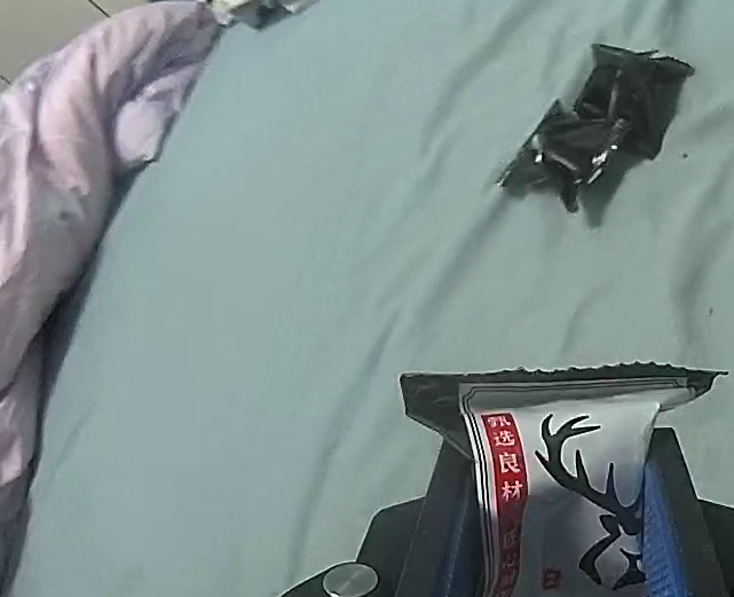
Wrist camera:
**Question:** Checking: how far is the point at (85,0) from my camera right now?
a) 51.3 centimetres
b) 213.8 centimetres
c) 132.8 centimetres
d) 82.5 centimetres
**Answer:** b)

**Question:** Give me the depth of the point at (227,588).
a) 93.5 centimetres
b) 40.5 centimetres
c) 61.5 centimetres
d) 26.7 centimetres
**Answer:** b)

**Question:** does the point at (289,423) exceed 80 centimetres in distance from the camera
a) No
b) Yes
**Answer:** a)

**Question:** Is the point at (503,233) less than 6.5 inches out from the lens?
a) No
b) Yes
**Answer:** a)

